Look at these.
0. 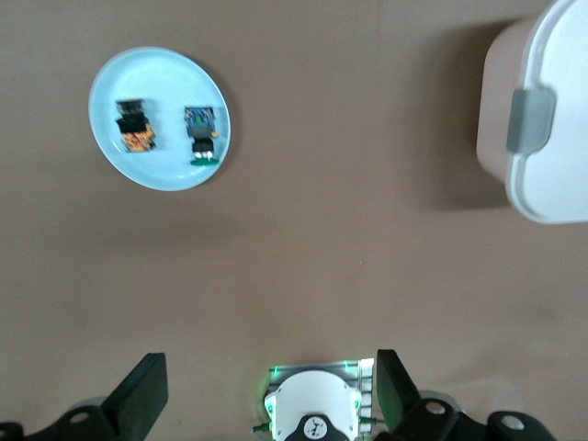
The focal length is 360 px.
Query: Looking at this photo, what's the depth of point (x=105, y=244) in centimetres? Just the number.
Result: 56.0
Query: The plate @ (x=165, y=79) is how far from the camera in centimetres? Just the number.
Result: 46.6
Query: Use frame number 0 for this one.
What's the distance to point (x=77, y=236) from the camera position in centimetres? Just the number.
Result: 55.3
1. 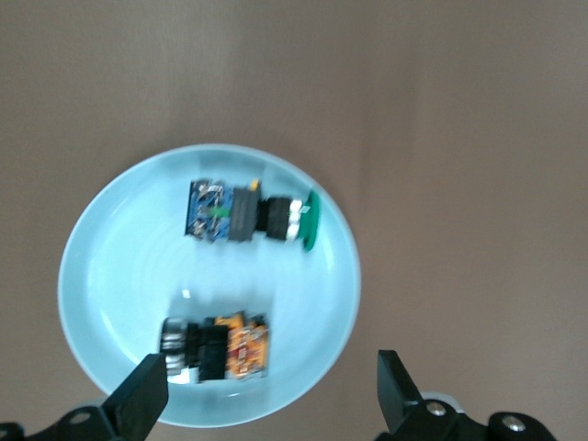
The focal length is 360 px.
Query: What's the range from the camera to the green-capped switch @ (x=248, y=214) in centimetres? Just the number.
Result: 21.1
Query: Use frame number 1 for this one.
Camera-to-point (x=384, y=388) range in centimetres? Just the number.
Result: 13.7
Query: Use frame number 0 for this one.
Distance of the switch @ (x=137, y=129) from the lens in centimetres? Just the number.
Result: 46.8
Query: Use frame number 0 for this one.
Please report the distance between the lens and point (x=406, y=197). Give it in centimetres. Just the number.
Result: 54.0
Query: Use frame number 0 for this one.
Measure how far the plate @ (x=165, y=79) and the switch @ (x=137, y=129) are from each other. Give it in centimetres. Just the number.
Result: 7.5
